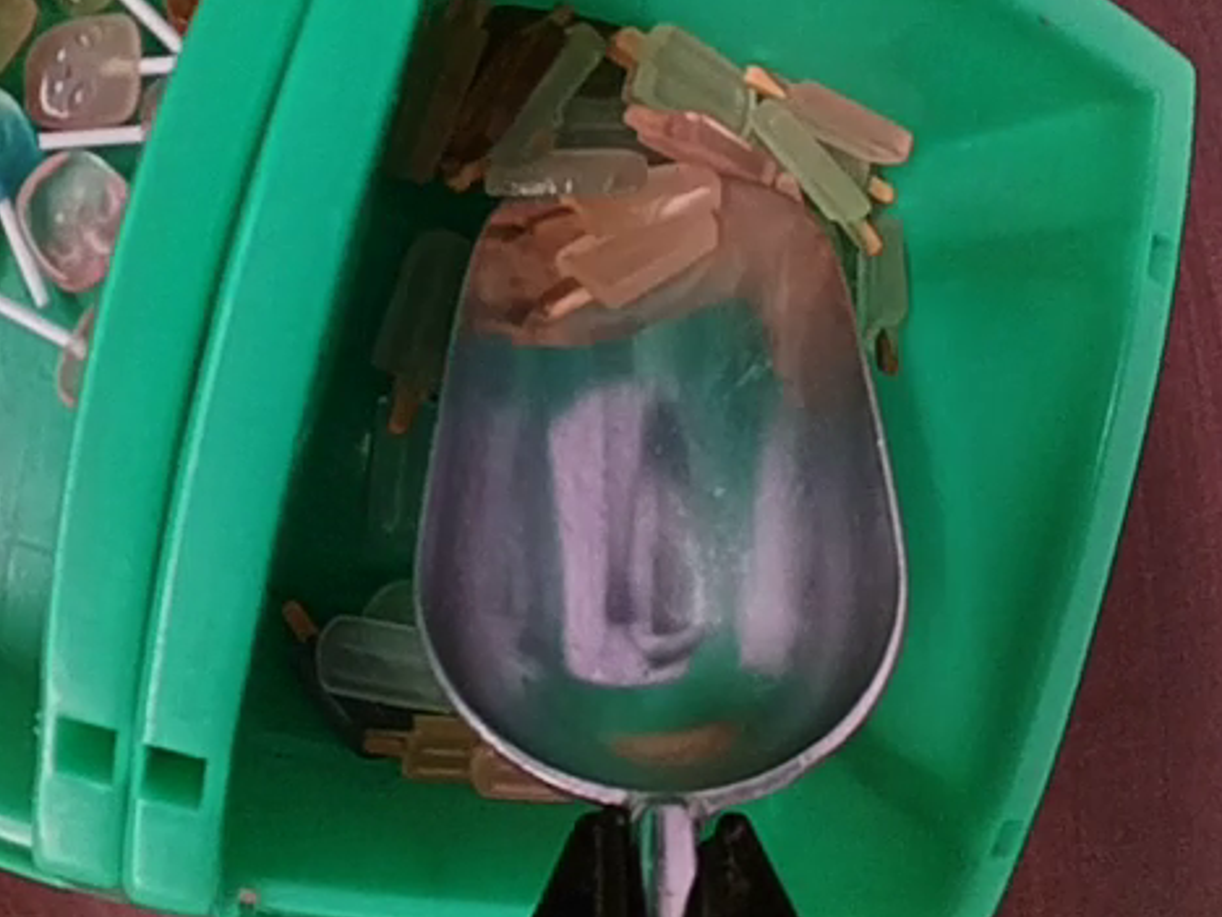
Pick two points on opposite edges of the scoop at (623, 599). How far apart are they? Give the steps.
Actual size ≈ 5.6 cm
Edge pixels: (421, 622), (901, 569)
Apparent size = √((901 - 421)² + (622 - 569)²) = 483 px
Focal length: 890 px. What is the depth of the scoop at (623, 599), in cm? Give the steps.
Distance = focal length × actual size / apparent size = 890 × 5.6 / 483 = 10.3 cm
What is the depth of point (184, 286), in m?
0.072
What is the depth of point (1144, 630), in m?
0.201
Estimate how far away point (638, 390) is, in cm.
11.5
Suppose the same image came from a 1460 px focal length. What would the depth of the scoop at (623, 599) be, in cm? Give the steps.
Distance = focal length × actual size / apparent size = 1460 × 5.6 / 483 = 16.9 cm
